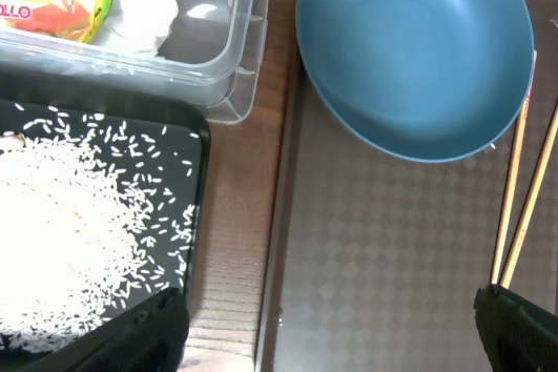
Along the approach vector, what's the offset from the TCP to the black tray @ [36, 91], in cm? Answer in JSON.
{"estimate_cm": 16.1}
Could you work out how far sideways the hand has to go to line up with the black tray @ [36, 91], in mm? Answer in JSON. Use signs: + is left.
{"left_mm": 198}
